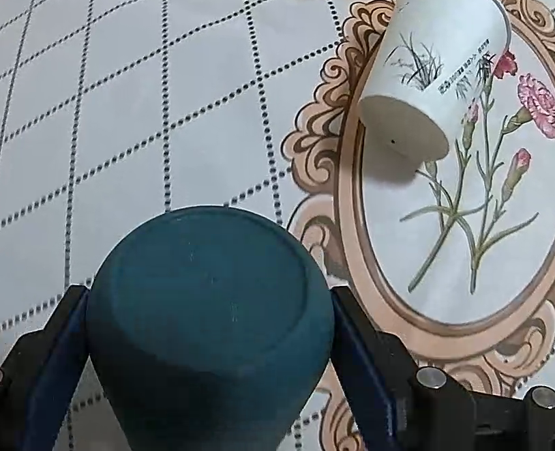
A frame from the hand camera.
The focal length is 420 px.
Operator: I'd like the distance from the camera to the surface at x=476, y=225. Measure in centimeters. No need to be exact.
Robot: roughly 22 centimeters
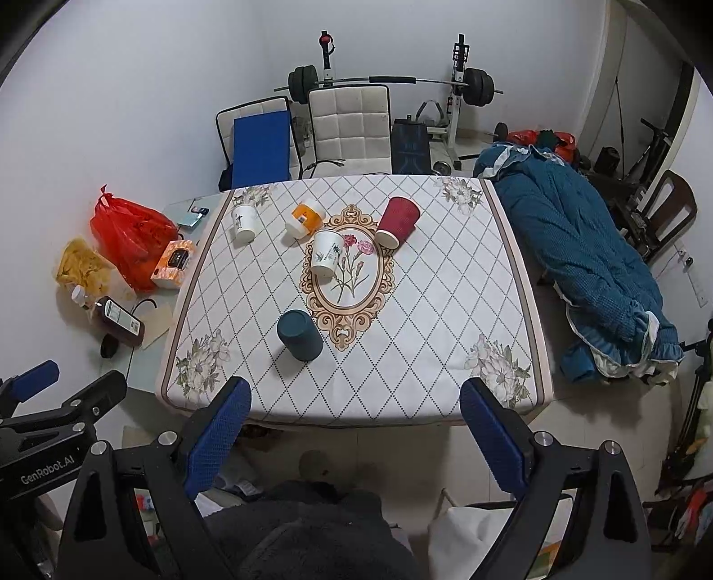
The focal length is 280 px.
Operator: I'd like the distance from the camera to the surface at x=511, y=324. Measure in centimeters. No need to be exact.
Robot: roughly 54 centimeters
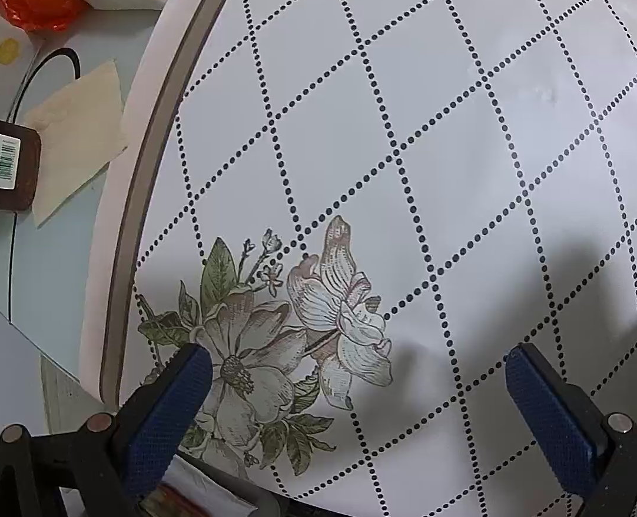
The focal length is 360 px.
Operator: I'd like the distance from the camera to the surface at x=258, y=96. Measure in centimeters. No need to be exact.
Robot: roughly 25 centimeters
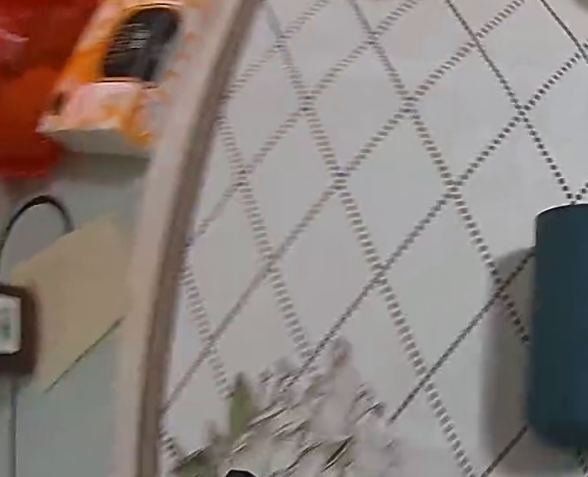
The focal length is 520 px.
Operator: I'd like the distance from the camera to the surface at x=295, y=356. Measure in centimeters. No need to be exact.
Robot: roughly 29 centimeters
